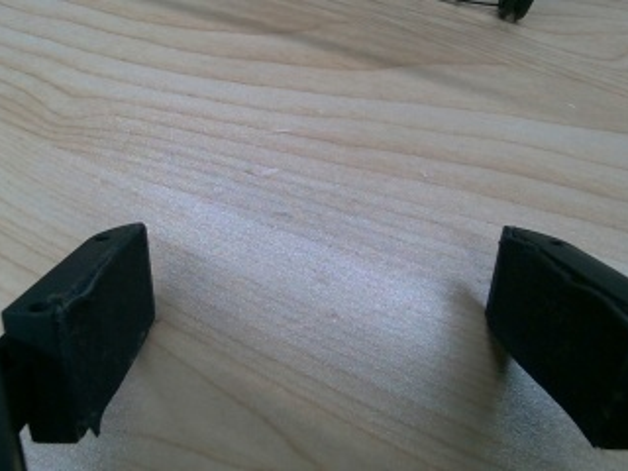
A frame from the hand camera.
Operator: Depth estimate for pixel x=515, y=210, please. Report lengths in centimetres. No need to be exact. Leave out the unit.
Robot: 12
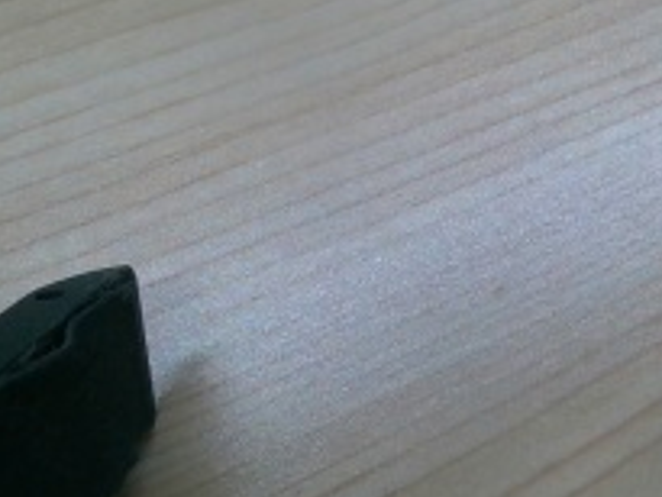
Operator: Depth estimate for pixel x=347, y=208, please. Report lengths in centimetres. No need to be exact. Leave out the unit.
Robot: 11
